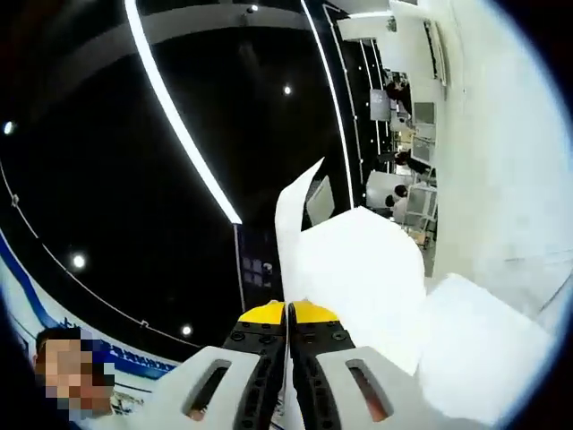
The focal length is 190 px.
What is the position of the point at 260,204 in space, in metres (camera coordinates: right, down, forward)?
(-0.409, -0.196, 2.854)

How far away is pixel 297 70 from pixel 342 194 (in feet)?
10.422

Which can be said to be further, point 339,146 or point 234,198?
point 339,146

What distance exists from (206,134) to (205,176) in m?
0.697

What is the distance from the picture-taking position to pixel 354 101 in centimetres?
433.9

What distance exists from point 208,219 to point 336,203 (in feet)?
10.614

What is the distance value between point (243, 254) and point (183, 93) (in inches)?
77.70

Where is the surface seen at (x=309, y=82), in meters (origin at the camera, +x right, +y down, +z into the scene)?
(0.431, -2.599, 2.951)

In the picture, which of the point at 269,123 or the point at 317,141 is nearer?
the point at 269,123

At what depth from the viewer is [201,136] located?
1.927 meters

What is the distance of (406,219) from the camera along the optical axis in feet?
8.989

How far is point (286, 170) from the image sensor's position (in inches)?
121.89

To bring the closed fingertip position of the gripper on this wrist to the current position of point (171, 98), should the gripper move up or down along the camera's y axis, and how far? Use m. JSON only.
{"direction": "up", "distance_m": 1.082}

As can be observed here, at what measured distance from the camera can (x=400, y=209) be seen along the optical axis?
8.939 feet

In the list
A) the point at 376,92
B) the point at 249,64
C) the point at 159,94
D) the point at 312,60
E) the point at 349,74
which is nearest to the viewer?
the point at 159,94

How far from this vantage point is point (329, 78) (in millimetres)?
3119

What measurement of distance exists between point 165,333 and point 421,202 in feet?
13.540

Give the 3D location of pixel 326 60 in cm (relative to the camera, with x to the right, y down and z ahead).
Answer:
(82.1, -327.6, 285.7)

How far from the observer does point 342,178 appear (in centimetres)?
454.5

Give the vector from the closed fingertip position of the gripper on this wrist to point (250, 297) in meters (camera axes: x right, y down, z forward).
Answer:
(-0.210, 0.380, 0.817)

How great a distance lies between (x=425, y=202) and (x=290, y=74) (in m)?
3.003

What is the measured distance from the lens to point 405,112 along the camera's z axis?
7.569 ft

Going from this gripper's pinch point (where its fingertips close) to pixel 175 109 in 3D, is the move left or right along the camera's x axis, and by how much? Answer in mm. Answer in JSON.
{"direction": "left", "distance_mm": 976}

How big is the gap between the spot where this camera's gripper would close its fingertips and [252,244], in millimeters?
742

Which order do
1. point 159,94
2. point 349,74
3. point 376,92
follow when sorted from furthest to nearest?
point 349,74 → point 376,92 → point 159,94

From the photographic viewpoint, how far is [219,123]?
203.9 cm

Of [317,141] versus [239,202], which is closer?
[239,202]
